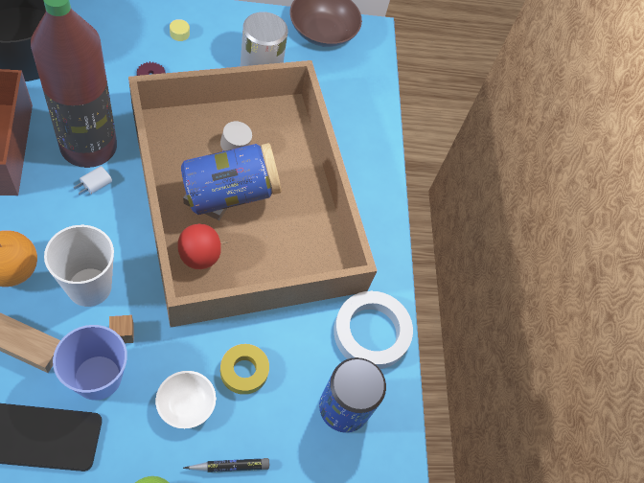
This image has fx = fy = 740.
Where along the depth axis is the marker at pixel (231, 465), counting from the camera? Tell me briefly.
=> About 39 in from the camera.
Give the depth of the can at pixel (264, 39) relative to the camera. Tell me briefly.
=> About 48 in.
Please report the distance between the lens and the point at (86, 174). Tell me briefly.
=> 45 in or so.
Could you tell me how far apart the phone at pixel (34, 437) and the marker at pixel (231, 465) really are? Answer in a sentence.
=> I get 10 in.
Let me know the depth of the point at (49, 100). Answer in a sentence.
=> It's 41 in away.
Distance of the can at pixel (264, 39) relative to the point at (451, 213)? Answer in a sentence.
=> It comes to 30 in.
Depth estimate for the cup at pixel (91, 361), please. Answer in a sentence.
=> The camera is 41 in from the cup at pixel (91, 361).
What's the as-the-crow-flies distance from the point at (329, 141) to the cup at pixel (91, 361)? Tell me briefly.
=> About 19 in.
